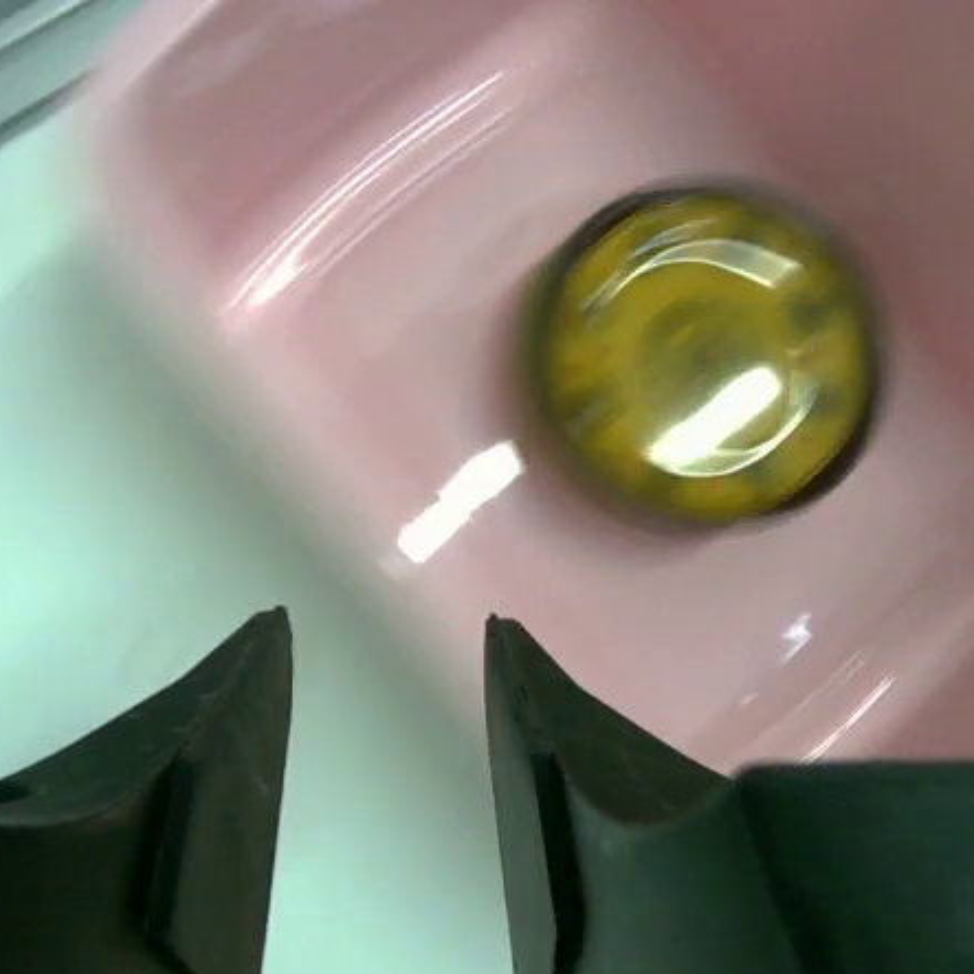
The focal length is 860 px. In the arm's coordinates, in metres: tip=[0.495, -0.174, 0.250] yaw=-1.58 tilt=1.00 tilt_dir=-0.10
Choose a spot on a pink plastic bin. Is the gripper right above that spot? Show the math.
Pink plastic bin: at (339, 181)
Spot straight below the gripper: (341, 638)
Gap right in the image: about -0.002 m
Gap up in the image: about 0.207 m
Image right, in the arm's axes = (cos(yaw), sin(yaw)) = (cos(-1.58), sin(-1.58)) = (-0.009, -1.000)
Image up, in the arm's axes = (-sin(yaw), cos(yaw)) = (1.000, -0.009)
Move = gap right * image right + gap up * image up = -0.002 * (-0.009, -1.000) + 0.207 * (1.000, -0.009) = (0.207, 0.000) m
New position = tip + move = (0.495, -0.174) + (0.207, 0.000) = (0.702, -0.174) m
Length of the move = sqrt(0.207^2 + 0.000^2) = 0.207 m
Lined up (within 0.02 m)? 0.207 >= 0.02, so no
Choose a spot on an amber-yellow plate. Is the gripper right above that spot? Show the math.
Amber-yellow plate: at (704, 341)
Spot straight below the gripper: (341, 638)
Gap right in the image: about 0.152 m
Gap up in the image: about 0.124 m
Image right, in the arm's axes = (cos(yaw), sin(yaw)) = (cos(-1.58), sin(-1.58)) = (-0.009, -1.000)
Image up, in the arm's axes = (-sin(yaw), cos(yaw)) = (1.000, -0.009)
Move = gap right * image right + gap up * image up = 0.152 * (-0.009, -1.000) + 0.124 * (1.000, -0.009) = (0.123, -0.153) m
New position = tip + move = (0.495, -0.174) + (0.123, -0.153) = (0.618, -0.327) m
Length of the move = sqrt(0.123^2 + (-0.153)^2) = 0.196 m
Lined up (within 0.02 m)? 0.196 >= 0.02, so no
